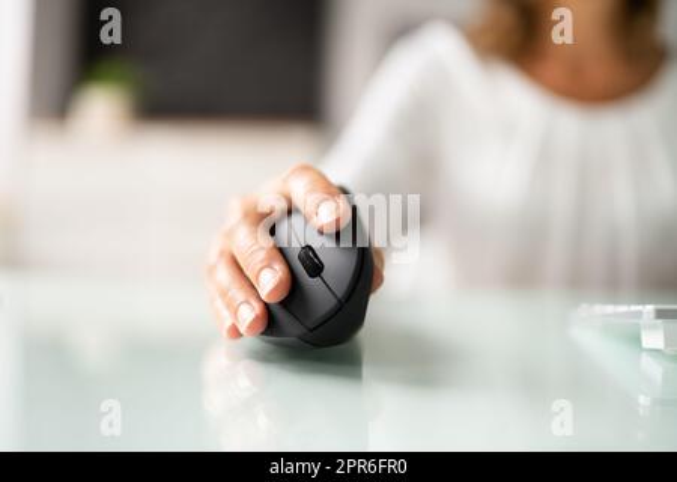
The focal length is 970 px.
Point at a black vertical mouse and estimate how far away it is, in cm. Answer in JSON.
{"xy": [321, 283], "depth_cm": 52.8}
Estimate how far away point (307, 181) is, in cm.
57.2
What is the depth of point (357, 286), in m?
0.530
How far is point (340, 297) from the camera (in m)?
0.527
